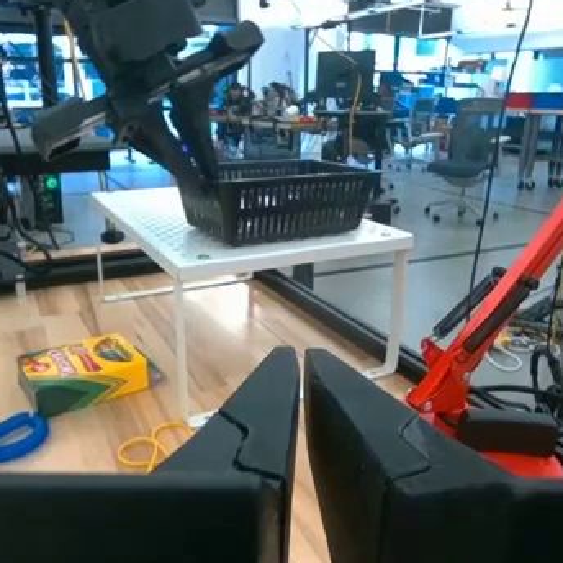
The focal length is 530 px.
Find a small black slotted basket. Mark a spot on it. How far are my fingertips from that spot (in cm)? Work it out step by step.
Where the fingertips would meet: pixel (311, 370), depth: about 10.9 cm
Small black slotted basket: pixel (274, 200), depth: about 39.1 cm
Forward = object depth - fingertip depth = 39.1 - 10.9 = 28.2 cm
Right of the fingertips: about 0.0 cm
Down from the fingertips: about -7.7 cm
Total distance = sqrt(forward^2 + right^2 + down^2) = sqrt(28.2^2 + 0.0^2 + (-7.7)^2) = 29.2 cm
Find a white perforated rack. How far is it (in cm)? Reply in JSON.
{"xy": [190, 256], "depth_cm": 39.8}
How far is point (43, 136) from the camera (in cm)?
34.2
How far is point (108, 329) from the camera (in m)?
0.596
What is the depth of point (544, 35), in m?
3.868
